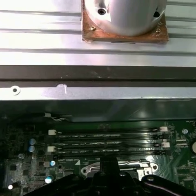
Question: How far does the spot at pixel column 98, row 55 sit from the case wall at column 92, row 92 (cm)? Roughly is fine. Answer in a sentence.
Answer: Going straight from the case wall at column 92, row 92 to the spot at pixel column 98, row 55 covers 21 cm.

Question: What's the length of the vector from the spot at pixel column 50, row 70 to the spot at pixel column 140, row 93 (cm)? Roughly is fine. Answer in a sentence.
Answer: The Euclidean distance from the spot at pixel column 50, row 70 to the spot at pixel column 140, row 93 measures 5 cm.

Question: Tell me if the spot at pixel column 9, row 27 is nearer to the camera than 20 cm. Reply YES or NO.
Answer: NO

